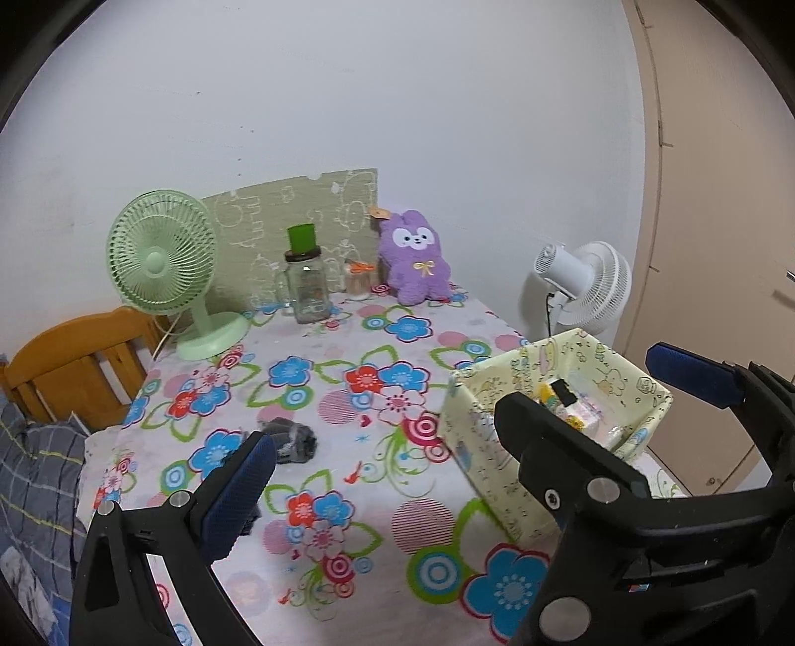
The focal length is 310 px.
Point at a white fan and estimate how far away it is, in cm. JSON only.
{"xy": [592, 279], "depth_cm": 68.5}
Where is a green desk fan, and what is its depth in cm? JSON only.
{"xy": [161, 241], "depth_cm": 33.1}
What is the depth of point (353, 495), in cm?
27.2
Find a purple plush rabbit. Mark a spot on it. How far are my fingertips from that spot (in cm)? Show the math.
Where the fingertips would meet: at (400, 426), depth ~ 13.1 cm
Purple plush rabbit: at (410, 247), depth ~ 60.1 cm
Forward = object depth - fingertip depth = 60.1 - 13.1 = 47.0 cm
Right of the fingertips ~ 1.9 cm
Down from the fingertips ~ -23.7 cm
Straight-line distance = sqrt(forward**2 + right**2 + down**2) = sqrt(47.0**2 + 1.9**2 + (-23.7)**2) = 52.7 cm
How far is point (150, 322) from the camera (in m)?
0.530
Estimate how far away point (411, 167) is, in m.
0.612
